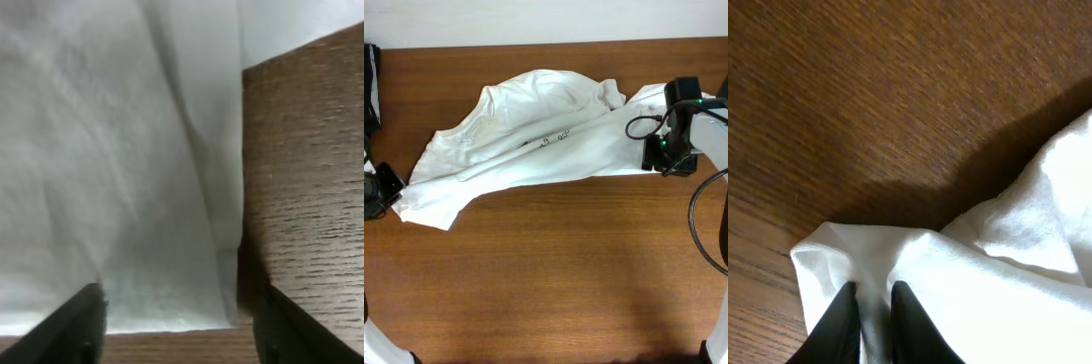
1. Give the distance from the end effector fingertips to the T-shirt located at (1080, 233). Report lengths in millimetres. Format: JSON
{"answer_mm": 90}
